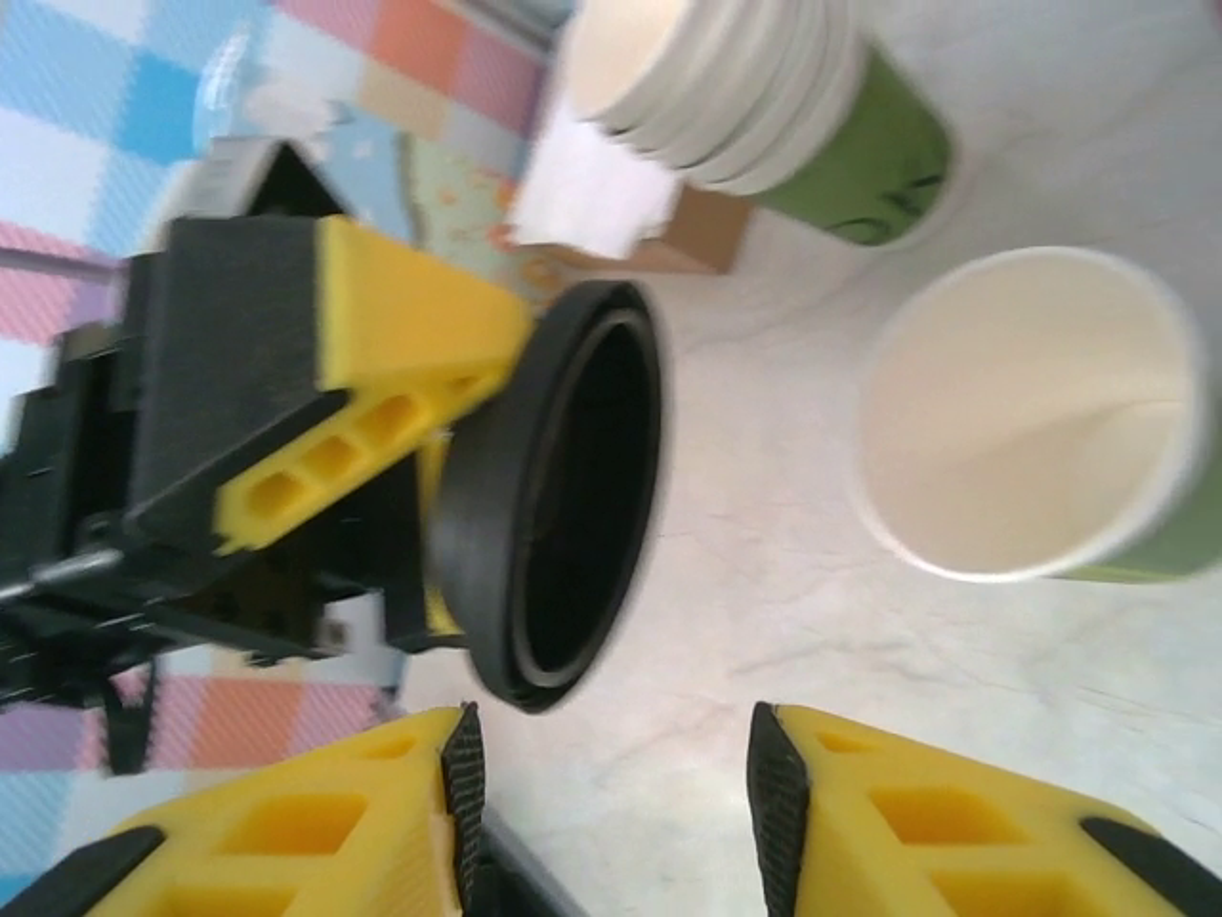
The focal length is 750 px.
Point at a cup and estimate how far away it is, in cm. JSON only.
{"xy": [1037, 428], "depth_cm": 26.4}
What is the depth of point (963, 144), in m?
0.344
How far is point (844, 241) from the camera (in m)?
0.360
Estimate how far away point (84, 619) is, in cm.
13.5
